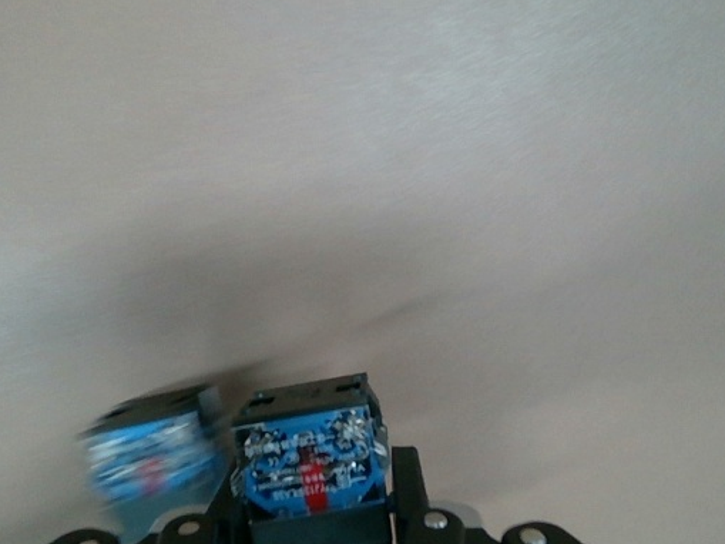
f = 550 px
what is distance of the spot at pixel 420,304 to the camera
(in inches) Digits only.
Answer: 7.7
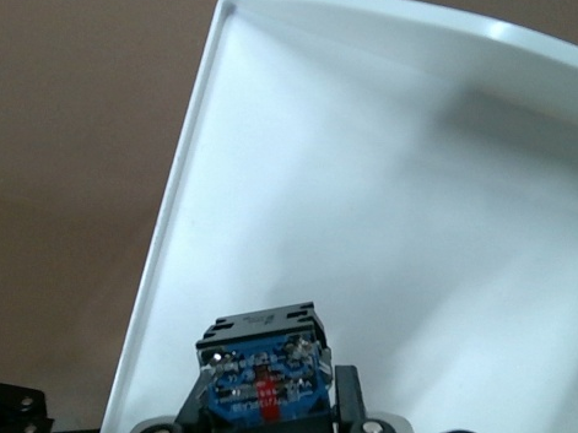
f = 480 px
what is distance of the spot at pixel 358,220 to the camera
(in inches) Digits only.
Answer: 7.5
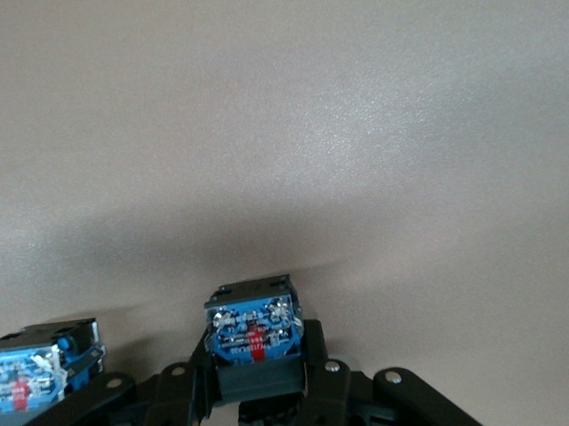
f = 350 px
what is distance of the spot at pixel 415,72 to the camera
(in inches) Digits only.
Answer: 5.9
